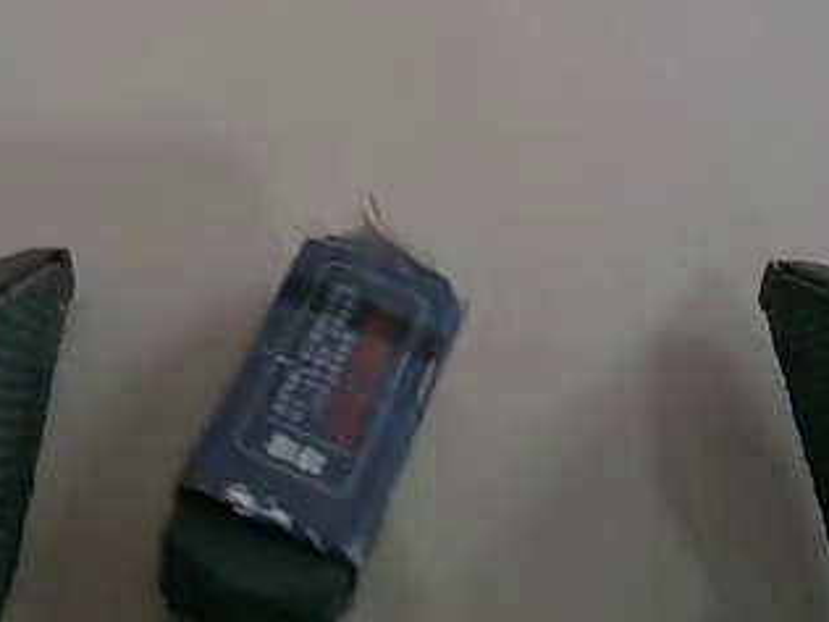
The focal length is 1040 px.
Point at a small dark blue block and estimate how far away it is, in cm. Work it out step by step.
Pixel: (305, 434)
Edges: (220, 398), (399, 474)
Span in the image = √((399 − 220)² + (474 − 398)²) = 194 px
Real span ≈ 1.8 cm
Distance = focal length × real span ÷ span in the image = 1040 × 1.8 ÷ 194 = 9.6 cm
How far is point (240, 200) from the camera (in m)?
0.13
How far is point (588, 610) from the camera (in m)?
0.10
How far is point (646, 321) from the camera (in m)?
0.12
